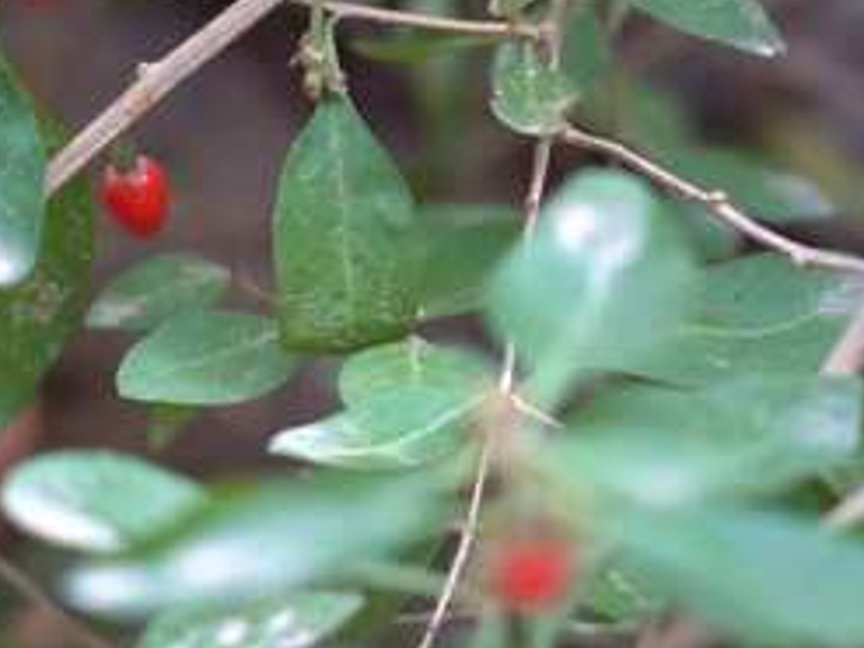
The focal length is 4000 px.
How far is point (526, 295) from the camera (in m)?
0.529
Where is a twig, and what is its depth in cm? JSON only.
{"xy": [725, 208], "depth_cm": 66.7}
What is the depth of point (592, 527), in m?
0.497
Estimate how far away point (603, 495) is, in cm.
49.9
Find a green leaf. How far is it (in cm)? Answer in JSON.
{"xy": [264, 541], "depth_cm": 48.9}
